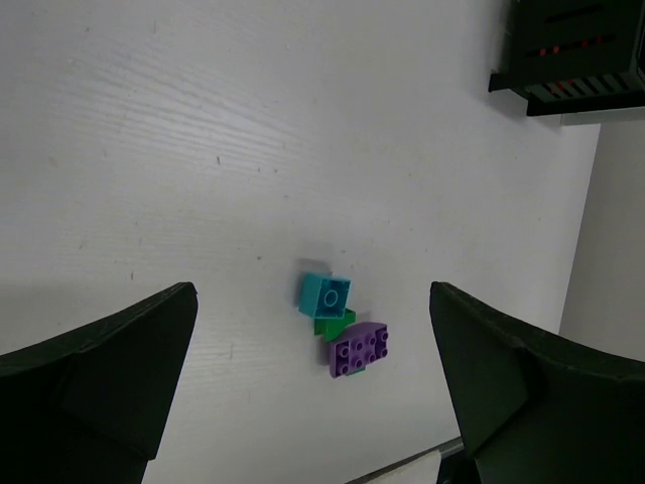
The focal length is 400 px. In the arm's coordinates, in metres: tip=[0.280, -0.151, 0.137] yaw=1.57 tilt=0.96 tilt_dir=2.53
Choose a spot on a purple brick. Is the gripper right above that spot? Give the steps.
Purple brick: at (359, 347)
Going straight down, the gripper lands at: (186, 250)
Offset right in the picture: about 0.136 m
Offset up in the picture: about -0.097 m
Picture right, in the arm's axes = (cos(yaw), sin(yaw)) = (cos(1.57), sin(1.57)) = (0.001, 1.000)
Picture up, in the arm's axes = (-sin(yaw), cos(yaw)) = (-1.000, 0.001)
Move = offset right * picture right + offset up * picture up = 0.136 * (0.001, 1.000) + (-0.097) * (-1.000, 0.001) = (0.097, 0.136) m
Target = tip + move = (0.280, -0.151) + (0.097, 0.136) = (0.377, -0.015) m
Distance to move = sqrt(0.097^2 + 0.136^2) = 0.167 m
Lined up (within 0.02 m)? 0.167 >= 0.02, so no
